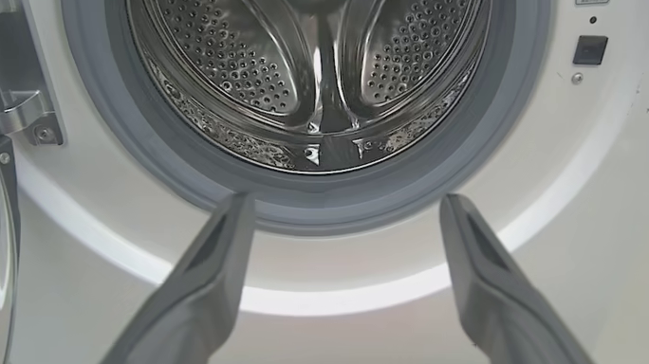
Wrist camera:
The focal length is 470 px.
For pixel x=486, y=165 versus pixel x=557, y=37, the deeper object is pixel x=486, y=165.
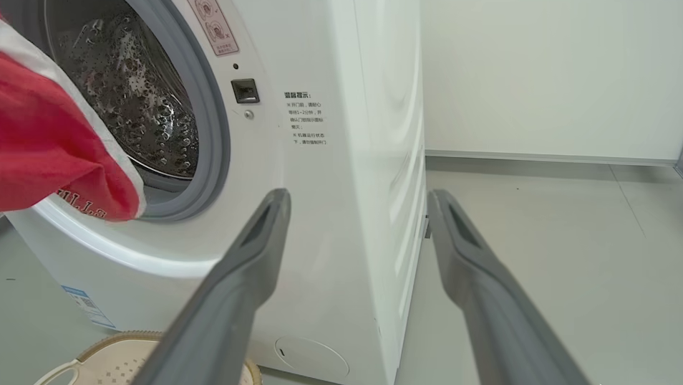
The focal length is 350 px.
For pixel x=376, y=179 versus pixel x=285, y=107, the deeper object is pixel x=376, y=179.
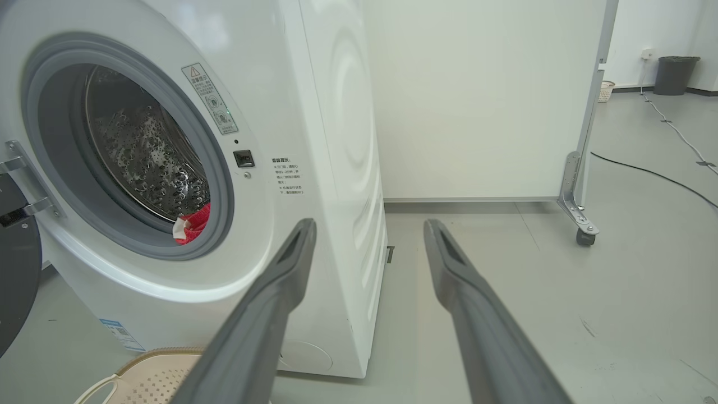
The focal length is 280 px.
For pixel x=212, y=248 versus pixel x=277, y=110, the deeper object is pixel x=212, y=248.
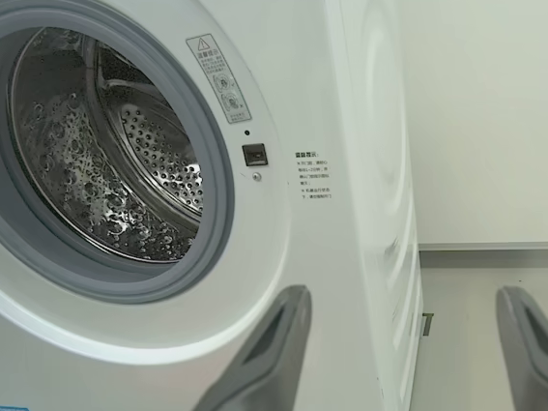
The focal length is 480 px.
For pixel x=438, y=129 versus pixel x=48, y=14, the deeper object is pixel x=438, y=129.
